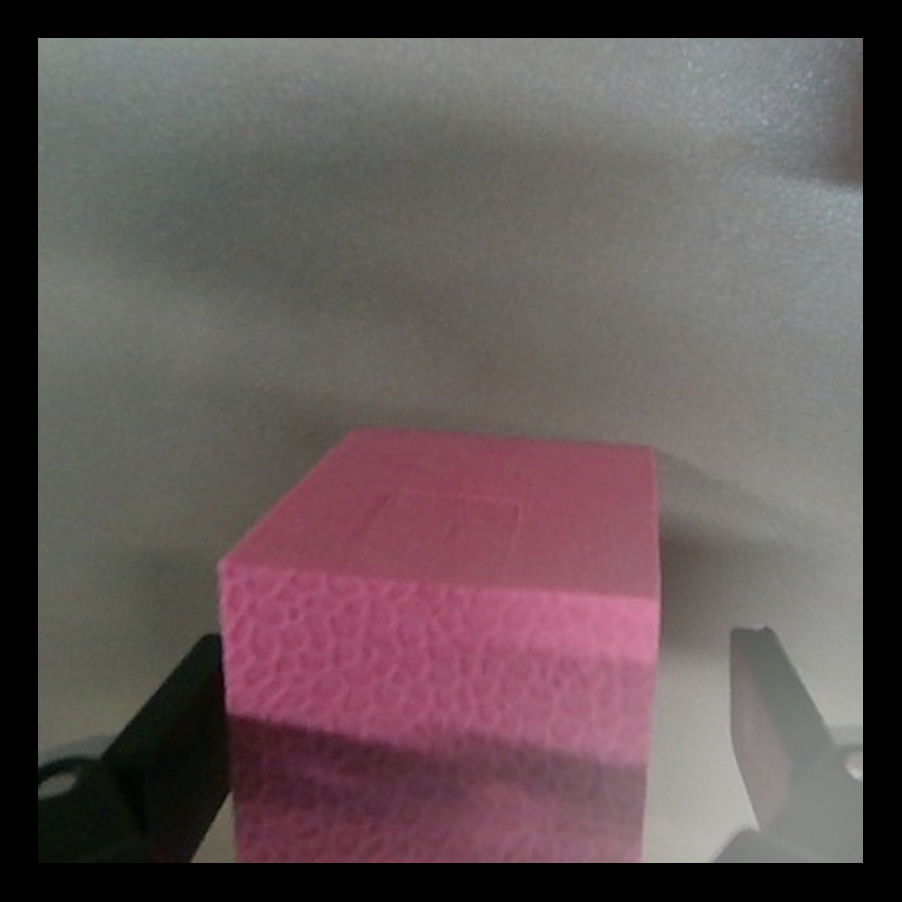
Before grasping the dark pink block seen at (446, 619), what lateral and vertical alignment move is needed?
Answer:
Aiming the tool tip at the dark pink block seen at (446, 619) without moving forward requires 0cm to the left and 3cm up.
